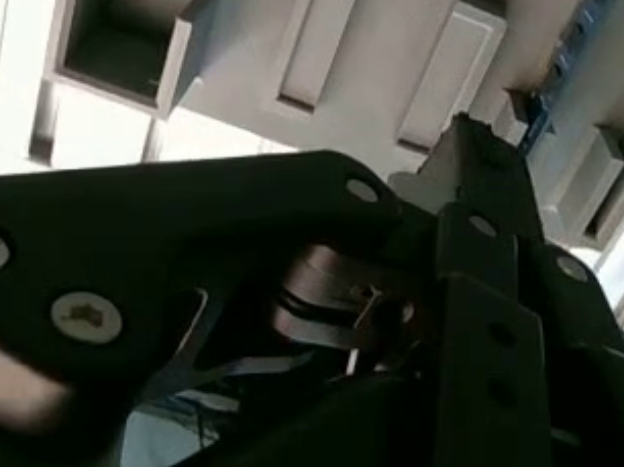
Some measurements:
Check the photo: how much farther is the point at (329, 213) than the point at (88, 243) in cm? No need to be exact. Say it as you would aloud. Two centimetres.
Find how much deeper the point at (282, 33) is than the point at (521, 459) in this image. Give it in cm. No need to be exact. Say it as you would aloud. Twenty centimetres.
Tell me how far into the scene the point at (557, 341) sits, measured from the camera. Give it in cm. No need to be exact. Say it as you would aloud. Eleven centimetres.
